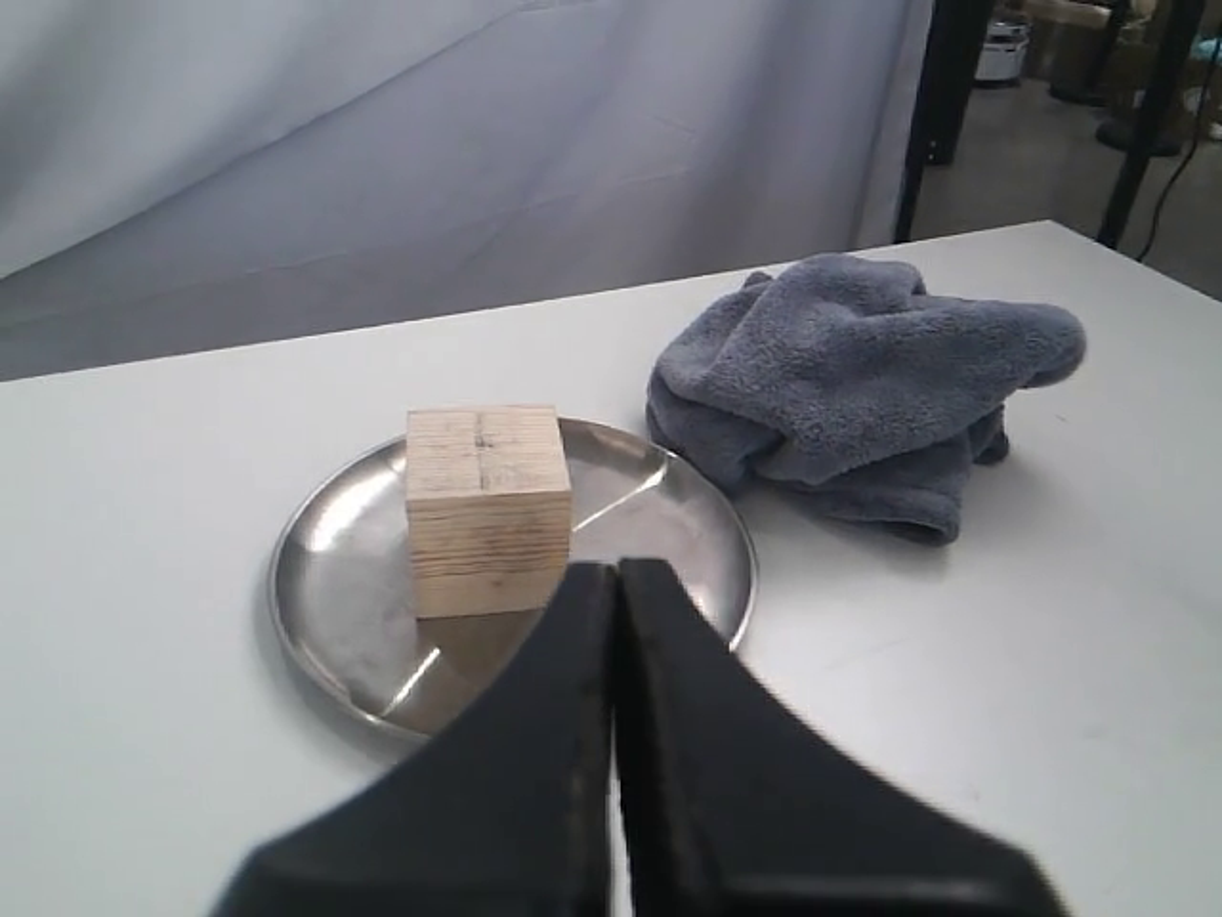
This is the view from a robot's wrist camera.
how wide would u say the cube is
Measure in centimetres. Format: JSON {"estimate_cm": 8.1}
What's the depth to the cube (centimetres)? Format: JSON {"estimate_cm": 45.9}
